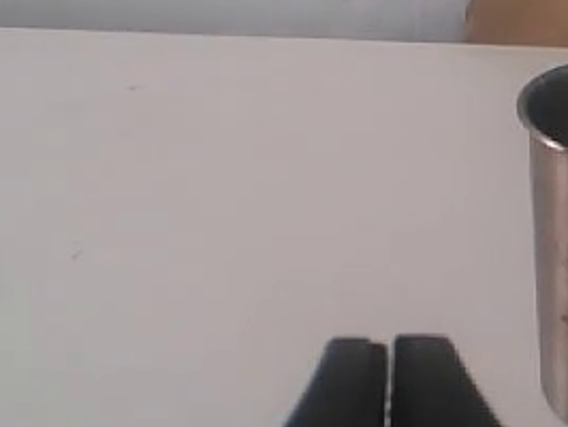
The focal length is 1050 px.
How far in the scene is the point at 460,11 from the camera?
0.743m

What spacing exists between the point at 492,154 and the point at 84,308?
9.49 inches

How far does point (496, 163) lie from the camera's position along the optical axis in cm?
57.5

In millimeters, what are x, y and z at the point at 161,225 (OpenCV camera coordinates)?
(-61, 5, 534)

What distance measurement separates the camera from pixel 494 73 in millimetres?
684

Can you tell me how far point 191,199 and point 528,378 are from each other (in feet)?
0.696

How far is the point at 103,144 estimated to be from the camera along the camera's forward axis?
2.023 ft

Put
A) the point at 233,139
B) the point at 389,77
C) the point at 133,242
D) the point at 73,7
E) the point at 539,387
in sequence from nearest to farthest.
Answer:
the point at 539,387
the point at 133,242
the point at 233,139
the point at 389,77
the point at 73,7

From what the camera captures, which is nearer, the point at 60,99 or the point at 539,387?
the point at 539,387

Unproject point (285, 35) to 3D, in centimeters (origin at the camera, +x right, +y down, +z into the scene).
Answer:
(0.0, -13.3, 77.6)

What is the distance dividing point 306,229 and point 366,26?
0.930 ft

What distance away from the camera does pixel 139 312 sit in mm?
472

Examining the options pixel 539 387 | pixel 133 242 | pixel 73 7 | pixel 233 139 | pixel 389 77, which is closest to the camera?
pixel 539 387

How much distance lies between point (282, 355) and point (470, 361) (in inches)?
3.03

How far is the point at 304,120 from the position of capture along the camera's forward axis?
631 mm

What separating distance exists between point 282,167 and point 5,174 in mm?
150

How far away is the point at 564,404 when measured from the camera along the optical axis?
0.394 metres

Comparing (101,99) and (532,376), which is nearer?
(532,376)

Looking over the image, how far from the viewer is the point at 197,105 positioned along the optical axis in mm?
655

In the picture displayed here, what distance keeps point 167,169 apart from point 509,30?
0.975ft

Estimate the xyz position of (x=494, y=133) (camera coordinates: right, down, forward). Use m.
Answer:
(0.123, -0.046, 0.606)

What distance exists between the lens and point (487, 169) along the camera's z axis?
1.866ft

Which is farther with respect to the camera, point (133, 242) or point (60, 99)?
point (60, 99)
